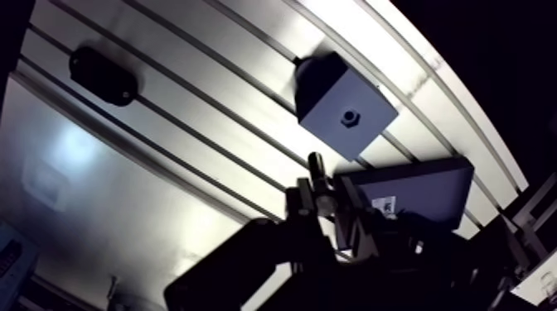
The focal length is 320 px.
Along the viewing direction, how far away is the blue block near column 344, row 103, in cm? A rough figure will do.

30

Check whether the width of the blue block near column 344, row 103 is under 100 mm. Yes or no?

Yes

